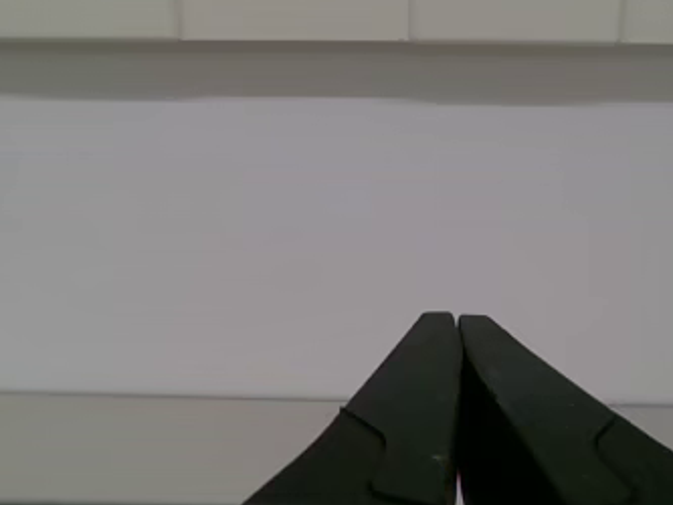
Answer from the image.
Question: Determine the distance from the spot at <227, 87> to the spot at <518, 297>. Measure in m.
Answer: Just about 0.233m.

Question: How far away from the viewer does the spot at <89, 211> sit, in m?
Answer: Its depth is about 0.516m.

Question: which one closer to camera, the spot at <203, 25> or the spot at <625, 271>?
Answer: The spot at <203, 25> is in front.

